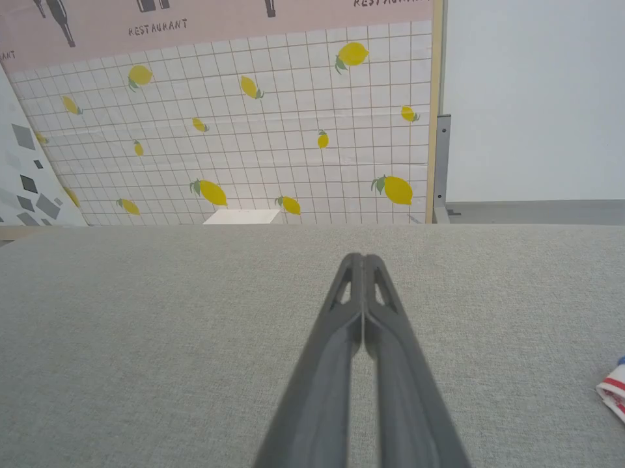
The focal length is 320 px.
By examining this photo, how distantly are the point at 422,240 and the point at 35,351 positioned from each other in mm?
410

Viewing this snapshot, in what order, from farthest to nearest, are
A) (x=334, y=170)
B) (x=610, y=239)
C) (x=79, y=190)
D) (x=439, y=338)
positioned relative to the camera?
(x=79, y=190) → (x=334, y=170) → (x=610, y=239) → (x=439, y=338)

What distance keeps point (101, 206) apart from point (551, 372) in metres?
1.414

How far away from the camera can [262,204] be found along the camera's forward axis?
1.064m

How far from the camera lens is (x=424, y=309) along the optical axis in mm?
281

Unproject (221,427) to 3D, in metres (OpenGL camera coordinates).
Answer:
(-0.060, -0.131, -0.223)

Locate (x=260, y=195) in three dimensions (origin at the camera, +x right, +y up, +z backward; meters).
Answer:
(-0.161, 0.122, -1.049)

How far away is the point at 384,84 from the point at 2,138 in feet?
4.308

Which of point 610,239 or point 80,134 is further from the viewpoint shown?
point 80,134

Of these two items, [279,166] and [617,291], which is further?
[279,166]

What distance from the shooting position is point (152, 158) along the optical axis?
3.544 feet

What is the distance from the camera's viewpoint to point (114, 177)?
3.817 feet

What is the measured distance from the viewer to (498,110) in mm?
883

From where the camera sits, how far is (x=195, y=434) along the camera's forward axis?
223 millimetres

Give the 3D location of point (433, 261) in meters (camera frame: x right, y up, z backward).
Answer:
(0.134, -0.031, -0.343)

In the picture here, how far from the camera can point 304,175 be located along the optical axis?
970mm

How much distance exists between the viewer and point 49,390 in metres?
0.275

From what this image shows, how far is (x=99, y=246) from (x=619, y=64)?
4.093 ft

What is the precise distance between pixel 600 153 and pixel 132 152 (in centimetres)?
145.5

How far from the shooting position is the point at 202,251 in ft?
1.430

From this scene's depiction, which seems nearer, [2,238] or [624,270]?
[624,270]

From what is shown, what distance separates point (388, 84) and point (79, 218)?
1230mm

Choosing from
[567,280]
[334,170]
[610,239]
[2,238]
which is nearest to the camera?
[567,280]
